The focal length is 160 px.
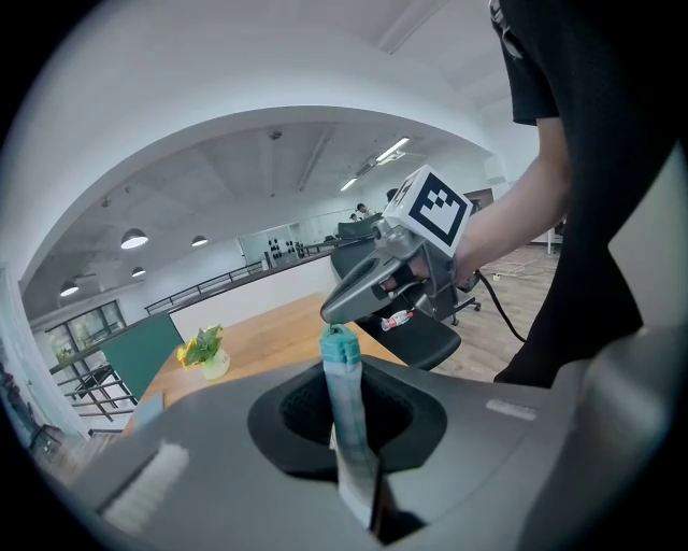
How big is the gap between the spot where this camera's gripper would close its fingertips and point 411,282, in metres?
0.10

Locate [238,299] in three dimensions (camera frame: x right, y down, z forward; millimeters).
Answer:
(-630, 148, 853)

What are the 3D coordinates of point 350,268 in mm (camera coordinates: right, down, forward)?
(39, -40, 1035)

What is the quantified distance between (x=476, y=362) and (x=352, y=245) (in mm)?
1285

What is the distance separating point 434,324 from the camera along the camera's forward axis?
0.88 m

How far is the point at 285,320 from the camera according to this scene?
0.75 meters

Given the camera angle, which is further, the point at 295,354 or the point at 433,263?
the point at 295,354

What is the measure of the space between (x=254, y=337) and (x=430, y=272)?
0.77 meters

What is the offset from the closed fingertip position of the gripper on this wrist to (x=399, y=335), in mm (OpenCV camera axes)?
(311, 301, 780)

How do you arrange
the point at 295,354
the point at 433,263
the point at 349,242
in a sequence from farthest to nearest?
the point at 349,242, the point at 295,354, the point at 433,263

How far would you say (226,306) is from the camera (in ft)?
2.72

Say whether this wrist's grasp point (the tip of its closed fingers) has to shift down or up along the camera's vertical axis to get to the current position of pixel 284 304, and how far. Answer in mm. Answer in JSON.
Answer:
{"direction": "down", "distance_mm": 128}

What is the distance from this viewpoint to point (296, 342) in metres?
0.56

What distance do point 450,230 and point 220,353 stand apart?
731 mm

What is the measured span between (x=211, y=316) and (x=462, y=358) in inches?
70.39

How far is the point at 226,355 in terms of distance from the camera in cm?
50.0

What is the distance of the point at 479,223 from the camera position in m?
0.16

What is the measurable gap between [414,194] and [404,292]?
10.2 centimetres

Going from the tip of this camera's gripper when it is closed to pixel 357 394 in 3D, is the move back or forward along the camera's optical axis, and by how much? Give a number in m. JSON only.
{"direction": "back", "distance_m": 0.032}

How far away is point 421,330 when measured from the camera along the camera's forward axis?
0.87 meters

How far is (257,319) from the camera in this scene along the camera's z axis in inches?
33.13

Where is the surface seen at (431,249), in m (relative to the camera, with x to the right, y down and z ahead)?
(0.081, -0.024, 0.140)

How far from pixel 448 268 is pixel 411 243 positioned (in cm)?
4.6

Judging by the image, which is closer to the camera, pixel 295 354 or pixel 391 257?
pixel 391 257

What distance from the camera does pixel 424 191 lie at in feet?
0.42

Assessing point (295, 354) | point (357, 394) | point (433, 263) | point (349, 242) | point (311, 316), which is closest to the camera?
point (357, 394)

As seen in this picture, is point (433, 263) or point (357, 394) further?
point (433, 263)
